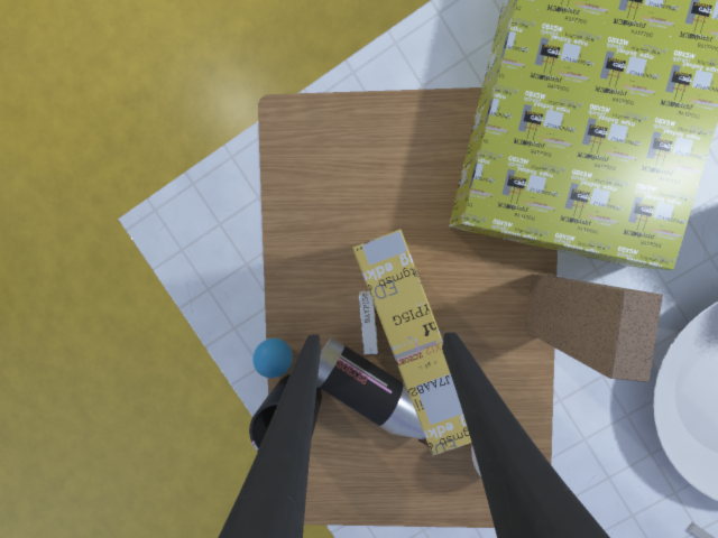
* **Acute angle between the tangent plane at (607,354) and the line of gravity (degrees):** 1 deg
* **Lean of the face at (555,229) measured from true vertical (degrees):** 90 deg
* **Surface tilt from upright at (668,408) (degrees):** 65 deg
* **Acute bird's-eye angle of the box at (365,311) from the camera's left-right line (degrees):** 85 deg
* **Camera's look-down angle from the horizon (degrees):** 85 deg
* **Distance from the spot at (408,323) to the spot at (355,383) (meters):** 0.16 m
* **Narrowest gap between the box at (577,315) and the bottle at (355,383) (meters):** 0.11 m
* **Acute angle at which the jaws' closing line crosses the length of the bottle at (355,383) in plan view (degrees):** 33 deg
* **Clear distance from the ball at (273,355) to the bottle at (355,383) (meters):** 0.02 m
